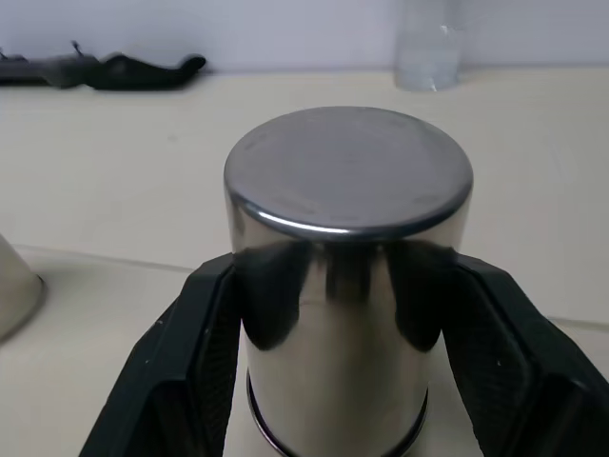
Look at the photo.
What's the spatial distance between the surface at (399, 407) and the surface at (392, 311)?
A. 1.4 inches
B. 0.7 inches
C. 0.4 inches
A
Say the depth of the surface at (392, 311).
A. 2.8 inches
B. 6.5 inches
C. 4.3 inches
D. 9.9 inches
A
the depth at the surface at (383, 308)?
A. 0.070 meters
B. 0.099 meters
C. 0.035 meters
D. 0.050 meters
A
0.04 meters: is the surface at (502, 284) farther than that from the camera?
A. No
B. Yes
B
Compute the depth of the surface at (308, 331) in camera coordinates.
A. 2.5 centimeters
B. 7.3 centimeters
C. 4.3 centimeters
B
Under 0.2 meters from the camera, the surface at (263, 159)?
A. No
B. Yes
B
